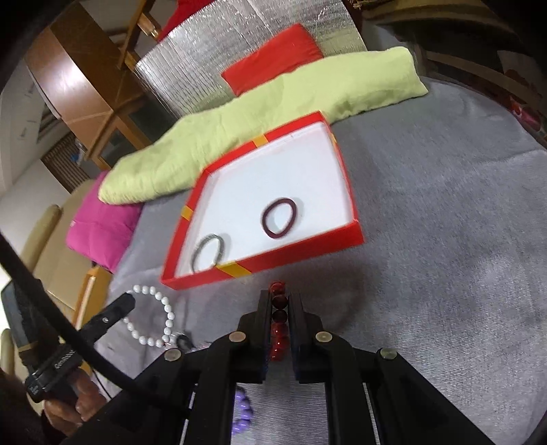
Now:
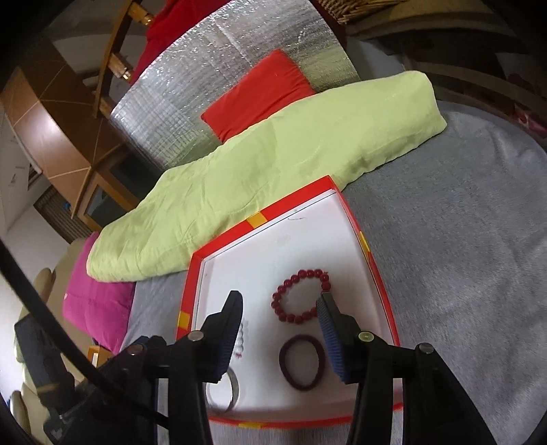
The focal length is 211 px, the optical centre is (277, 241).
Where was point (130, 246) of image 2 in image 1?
[146, 166]
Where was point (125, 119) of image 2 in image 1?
[149, 71]
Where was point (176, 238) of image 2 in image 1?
[191, 155]
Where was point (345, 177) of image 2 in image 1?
[332, 114]
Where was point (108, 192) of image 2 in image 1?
[125, 134]
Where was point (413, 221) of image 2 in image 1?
[378, 140]
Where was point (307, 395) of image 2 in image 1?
[280, 241]
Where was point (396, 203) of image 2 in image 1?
[368, 131]
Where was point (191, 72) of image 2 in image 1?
[216, 35]
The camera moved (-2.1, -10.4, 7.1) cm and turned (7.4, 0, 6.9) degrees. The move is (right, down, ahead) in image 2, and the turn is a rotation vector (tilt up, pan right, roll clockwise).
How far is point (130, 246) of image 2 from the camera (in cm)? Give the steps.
In image 1: (146, 166)
Lens distortion: too large to triangulate
Depth by eye ≈ 39.7 cm
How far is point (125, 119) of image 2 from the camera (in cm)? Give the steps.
In image 1: (149, 71)
Lens distortion: too large to triangulate
Depth by eye ≈ 65.6 cm
